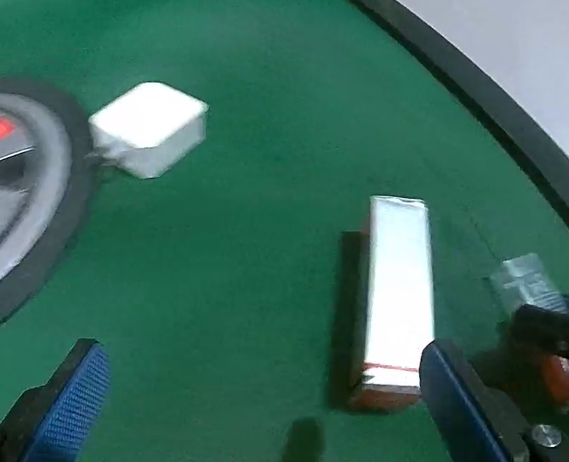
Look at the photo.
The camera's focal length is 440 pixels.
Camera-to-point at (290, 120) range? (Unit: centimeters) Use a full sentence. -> The distance between the lens and the point at (290, 120) is 28.2 cm.
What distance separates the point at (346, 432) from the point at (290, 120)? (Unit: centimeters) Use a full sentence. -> Going straight from the point at (346, 432) to the point at (290, 120) covers 19.5 cm.
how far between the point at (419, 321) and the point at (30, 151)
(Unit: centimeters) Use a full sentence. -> A straight line from the point at (419, 321) to the point at (30, 151) would be 23.5 cm long.
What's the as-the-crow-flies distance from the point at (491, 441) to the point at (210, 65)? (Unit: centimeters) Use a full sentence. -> A straight line from the point at (491, 441) to the point at (210, 65) would be 30.9 cm long.
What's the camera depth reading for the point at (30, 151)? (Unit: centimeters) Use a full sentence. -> Looking through the camera, the point at (30, 151) is about 23.3 cm away.
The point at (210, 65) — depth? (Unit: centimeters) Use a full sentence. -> The point at (210, 65) appears at a camera distance of 31.3 cm.
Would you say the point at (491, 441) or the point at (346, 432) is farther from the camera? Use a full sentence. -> Between the point at (491, 441) and the point at (346, 432), the one lying at greater depth is the point at (346, 432).
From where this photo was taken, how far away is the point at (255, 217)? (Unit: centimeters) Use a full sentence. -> In camera coordinates, the point at (255, 217) has a depth of 22.7 cm.
